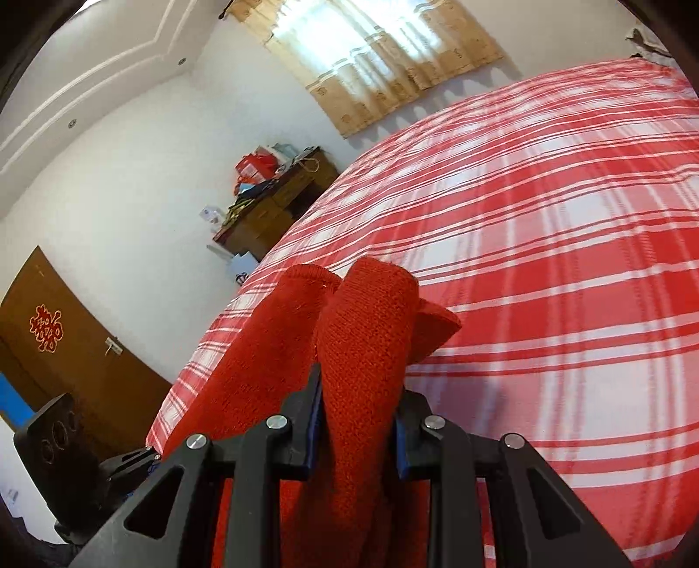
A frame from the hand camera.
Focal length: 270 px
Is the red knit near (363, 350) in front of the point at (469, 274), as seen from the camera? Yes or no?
Yes

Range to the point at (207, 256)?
2.0 meters

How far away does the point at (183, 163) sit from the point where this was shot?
1.8 meters

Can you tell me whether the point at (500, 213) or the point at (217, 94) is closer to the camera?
The point at (500, 213)

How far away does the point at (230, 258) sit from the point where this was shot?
2.1 meters

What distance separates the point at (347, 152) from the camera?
2.2 meters

